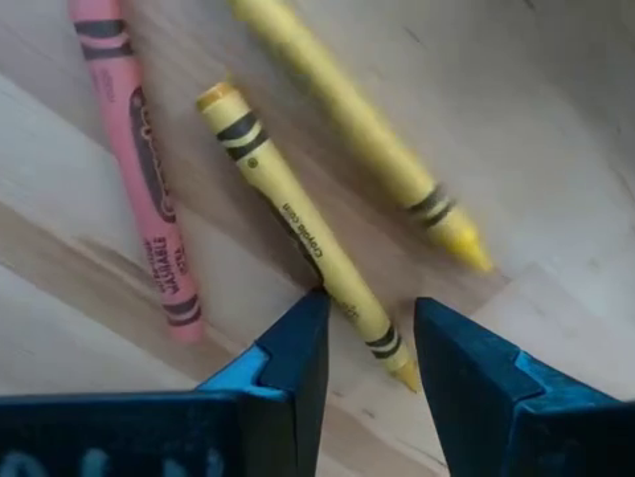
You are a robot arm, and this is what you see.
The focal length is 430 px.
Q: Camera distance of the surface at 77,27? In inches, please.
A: Maybe 3.2 inches.
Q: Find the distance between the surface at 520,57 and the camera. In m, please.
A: About 0.083 meters.
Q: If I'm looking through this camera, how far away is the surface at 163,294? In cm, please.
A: 10.3 centimeters.
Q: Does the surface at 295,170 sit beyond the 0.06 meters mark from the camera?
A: yep
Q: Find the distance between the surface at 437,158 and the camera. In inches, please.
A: I'd estimate 3.6 inches.
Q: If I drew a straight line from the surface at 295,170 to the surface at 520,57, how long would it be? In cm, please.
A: That's roughly 5.1 centimeters.
